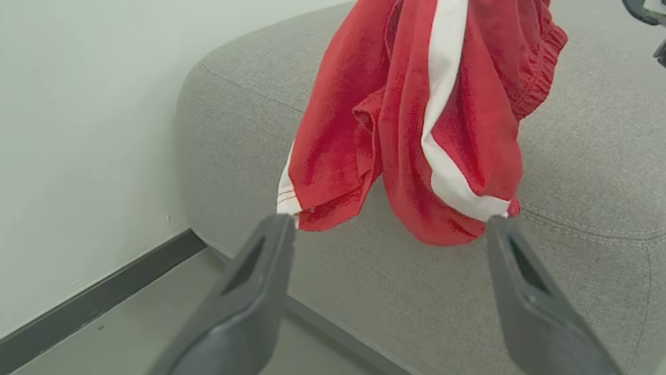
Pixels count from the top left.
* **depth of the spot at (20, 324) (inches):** 23.4
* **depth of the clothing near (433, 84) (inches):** 10.3
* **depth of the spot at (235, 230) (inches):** 22.5
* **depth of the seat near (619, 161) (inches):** 15.2
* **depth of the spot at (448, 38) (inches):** 10.1
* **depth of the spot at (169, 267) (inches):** 29.2
